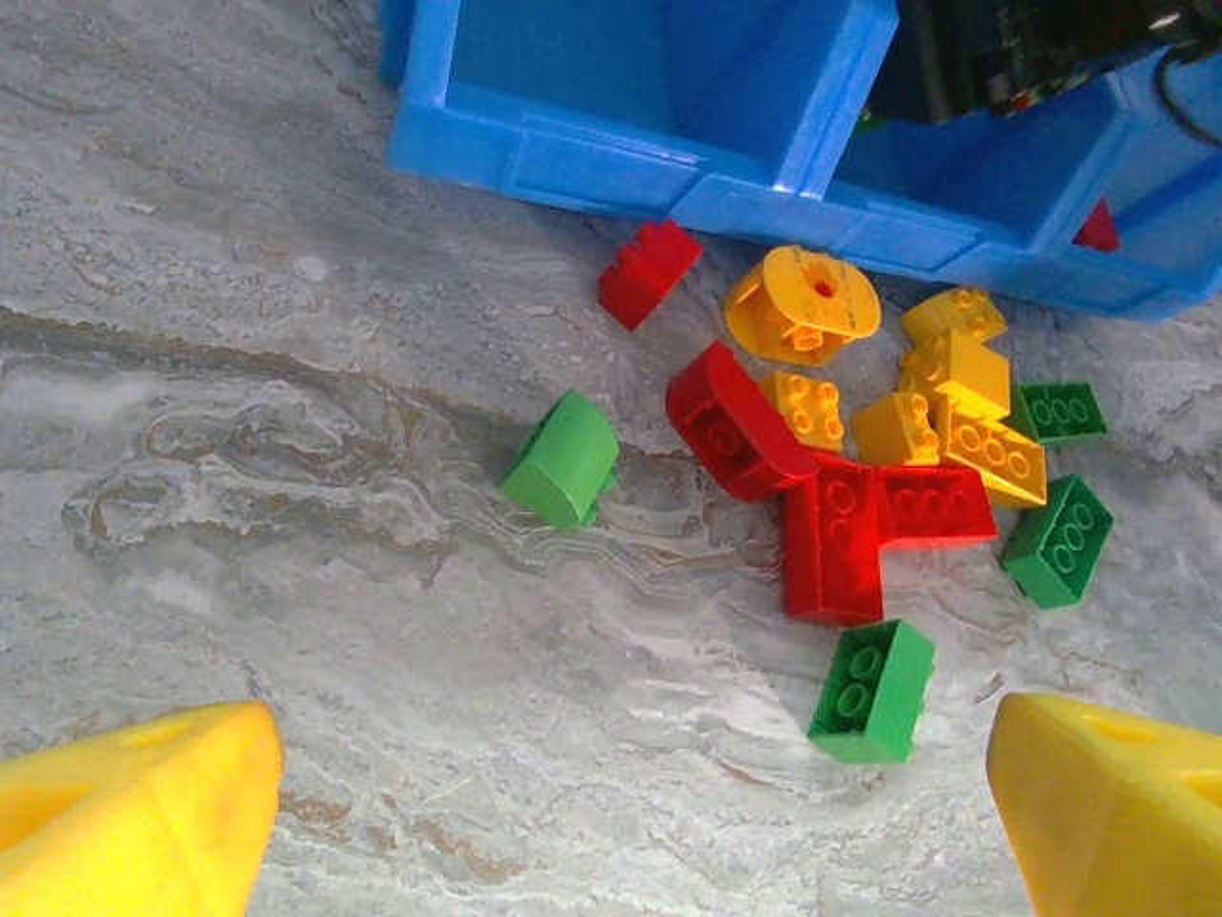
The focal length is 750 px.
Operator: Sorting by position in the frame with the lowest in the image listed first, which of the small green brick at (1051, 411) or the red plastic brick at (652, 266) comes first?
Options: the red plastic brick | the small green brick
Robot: the small green brick
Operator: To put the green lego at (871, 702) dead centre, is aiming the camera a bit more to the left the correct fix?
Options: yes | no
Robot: no
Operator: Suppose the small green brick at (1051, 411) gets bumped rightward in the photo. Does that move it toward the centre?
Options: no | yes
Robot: no
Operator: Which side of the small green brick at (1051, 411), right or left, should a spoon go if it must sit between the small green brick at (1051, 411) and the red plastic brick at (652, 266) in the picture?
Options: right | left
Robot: left
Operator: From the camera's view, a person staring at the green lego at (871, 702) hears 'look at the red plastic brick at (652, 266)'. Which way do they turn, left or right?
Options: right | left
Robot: left
